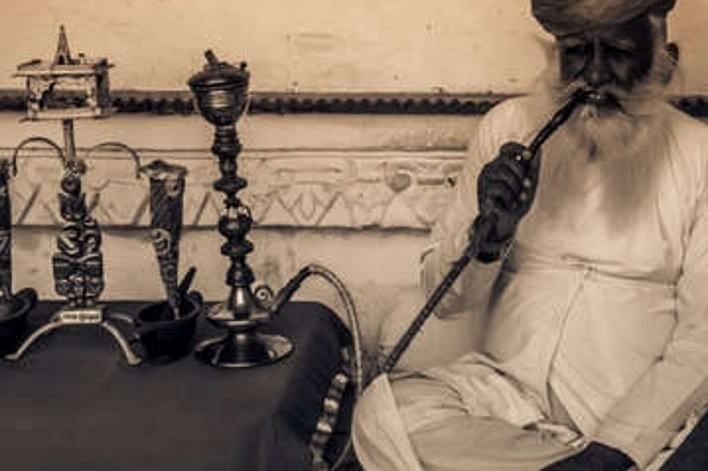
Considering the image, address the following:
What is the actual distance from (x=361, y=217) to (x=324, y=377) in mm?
633

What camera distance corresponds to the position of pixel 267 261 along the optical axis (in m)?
5.12

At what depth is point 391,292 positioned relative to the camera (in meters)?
5.08

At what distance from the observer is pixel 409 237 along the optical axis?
504 centimetres

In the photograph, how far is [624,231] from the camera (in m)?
4.29

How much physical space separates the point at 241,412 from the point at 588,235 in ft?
3.29

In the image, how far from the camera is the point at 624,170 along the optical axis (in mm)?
4301

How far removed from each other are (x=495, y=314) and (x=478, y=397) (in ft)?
0.85

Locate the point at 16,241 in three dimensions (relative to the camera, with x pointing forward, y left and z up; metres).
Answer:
(5.25, 1.04, -0.02)

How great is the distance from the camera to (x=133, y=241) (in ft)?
17.0

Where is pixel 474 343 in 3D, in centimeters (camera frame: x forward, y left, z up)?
(486, -34, -31)

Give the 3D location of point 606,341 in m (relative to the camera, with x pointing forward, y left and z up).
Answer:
(4.25, -0.63, -0.27)

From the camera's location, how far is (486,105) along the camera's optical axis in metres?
4.84

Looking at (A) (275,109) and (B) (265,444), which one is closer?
(B) (265,444)

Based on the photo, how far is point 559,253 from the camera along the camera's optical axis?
4367 millimetres

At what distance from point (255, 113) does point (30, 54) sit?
72 cm

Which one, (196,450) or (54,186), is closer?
(196,450)

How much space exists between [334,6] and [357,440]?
1343mm

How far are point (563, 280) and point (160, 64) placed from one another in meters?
1.44

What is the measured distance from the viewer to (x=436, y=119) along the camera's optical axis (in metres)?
4.91

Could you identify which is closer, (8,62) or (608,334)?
(608,334)
